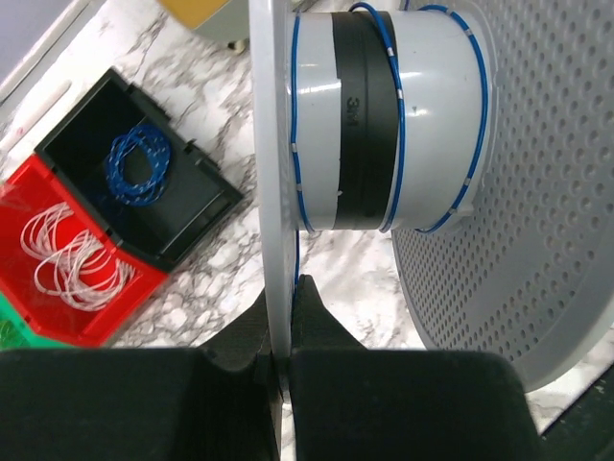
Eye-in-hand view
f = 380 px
the blue coil near (146, 138) width (real) ... 7.4 centimeters
the black bin width (real) ... 11.6 centimeters
depth order the blue coil near (146, 138) vs the grey perforated spool - farther ... The blue coil
max dimension of the black bin ... 18.3 centimeters
the black bin z-depth ... 43.8 centimeters
